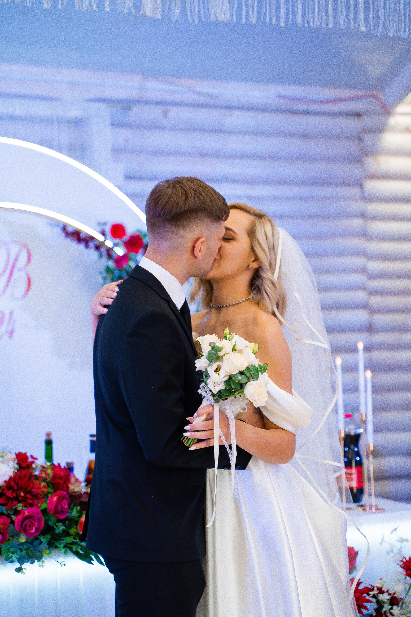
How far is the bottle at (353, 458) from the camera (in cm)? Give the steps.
Edge pixels: (352, 413), (354, 502)
Physical size ≈ 33.4 cm
Apparent size = √((354 - 352)² + (502 - 413)²) = 89 px
Focal length ≈ 1280 px
Depth = focal length · physical size / apparent size = 1280 · 33.4 / 89 = 480.4 cm
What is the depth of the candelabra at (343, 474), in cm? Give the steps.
Edge pixels: (341, 429), (344, 510)
Physical size ≈ 29.1 cm
Apparent size = √((344 - 341)² + (510 - 429)²) = 81 px
Depth = focal length · physical size / apparent size = 1280 · 29.1 / 81 = 459.9 cm
